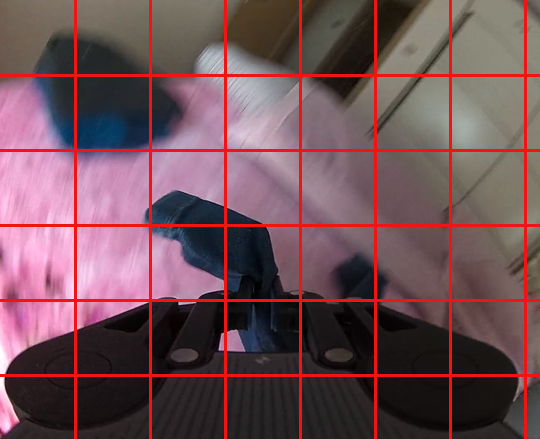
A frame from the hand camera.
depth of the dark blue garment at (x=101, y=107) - 319mm
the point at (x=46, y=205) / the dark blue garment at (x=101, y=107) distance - 168mm
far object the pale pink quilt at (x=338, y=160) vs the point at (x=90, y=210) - The pale pink quilt at (x=338, y=160)
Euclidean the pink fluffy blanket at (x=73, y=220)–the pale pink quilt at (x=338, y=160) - 552mm
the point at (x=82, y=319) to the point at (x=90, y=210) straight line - 155mm
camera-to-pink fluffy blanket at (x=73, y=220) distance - 278mm
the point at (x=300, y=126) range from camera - 603mm
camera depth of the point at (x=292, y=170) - 593mm
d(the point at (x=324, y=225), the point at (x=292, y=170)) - 148mm
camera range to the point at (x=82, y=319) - 218mm
